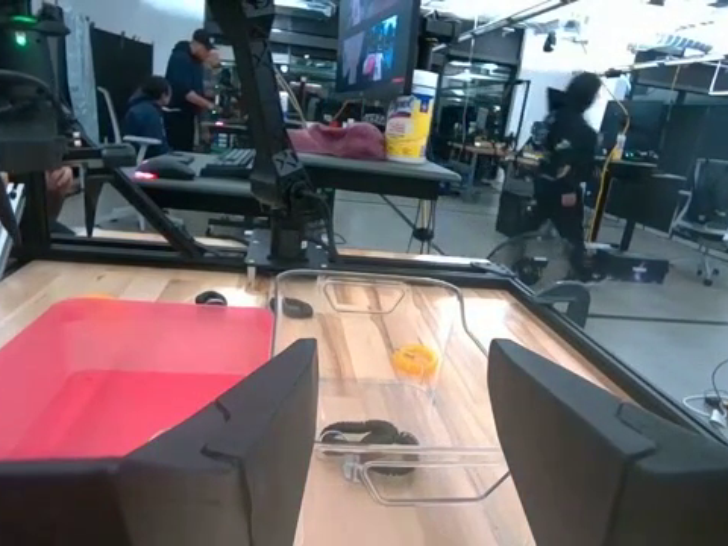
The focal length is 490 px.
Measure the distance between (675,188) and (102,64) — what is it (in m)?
4.683

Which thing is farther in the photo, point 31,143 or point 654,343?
point 654,343

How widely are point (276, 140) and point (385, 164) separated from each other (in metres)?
0.466

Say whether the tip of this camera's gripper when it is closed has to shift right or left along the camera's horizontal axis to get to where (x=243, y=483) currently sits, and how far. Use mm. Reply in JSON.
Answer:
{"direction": "left", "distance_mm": 24}

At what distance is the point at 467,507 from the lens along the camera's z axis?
0.346 metres

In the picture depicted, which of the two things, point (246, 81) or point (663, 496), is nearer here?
point (663, 496)

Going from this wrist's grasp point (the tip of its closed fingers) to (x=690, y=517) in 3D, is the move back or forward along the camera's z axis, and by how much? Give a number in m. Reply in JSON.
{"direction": "back", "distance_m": 0.058}

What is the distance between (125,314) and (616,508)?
44.6 centimetres

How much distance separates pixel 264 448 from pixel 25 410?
38.9 cm

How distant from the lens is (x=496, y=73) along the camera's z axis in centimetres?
521.6

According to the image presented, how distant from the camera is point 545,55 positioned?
16.929 ft

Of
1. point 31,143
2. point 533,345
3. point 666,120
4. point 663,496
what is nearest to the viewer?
point 663,496

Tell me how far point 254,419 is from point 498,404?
0.053m

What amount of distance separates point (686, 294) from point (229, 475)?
15.393 feet

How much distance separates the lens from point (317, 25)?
4447 millimetres

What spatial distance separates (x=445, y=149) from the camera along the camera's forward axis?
17.542 feet

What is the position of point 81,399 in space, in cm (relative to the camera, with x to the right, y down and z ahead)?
(-23.5, 10.5, 40.3)

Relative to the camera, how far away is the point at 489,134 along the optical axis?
5.279 m

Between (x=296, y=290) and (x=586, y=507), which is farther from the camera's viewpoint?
(x=296, y=290)

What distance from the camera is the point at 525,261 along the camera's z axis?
293.2 cm

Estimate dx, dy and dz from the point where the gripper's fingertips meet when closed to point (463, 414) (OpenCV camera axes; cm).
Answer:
(8.2, 11.2, 34.4)

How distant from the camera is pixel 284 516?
0.075 m

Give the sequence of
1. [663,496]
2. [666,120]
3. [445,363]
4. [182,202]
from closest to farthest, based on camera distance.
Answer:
[663,496], [445,363], [182,202], [666,120]

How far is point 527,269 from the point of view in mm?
2933

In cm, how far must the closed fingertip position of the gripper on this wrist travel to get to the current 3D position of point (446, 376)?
42.5

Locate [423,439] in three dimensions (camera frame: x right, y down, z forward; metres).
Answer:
(0.050, 0.140, 0.412)

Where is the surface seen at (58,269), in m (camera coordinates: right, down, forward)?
(-0.425, -0.005, 0.674)
